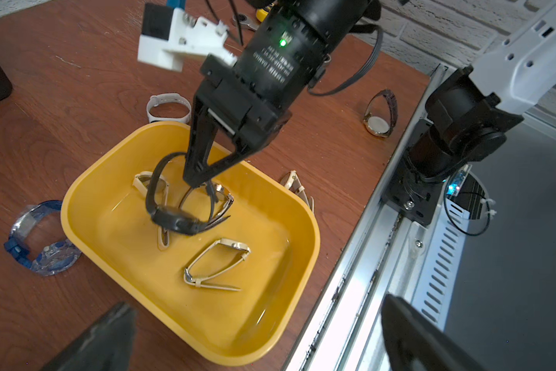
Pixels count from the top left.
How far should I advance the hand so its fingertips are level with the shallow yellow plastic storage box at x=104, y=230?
Still 0.168 m.
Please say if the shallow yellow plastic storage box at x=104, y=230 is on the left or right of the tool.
The answer is left.
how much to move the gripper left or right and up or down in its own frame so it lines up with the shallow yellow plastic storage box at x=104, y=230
Move 0.180 m to the left and 0.116 m down.
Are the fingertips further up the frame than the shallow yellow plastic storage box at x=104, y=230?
No.
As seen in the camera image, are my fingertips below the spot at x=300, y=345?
No.
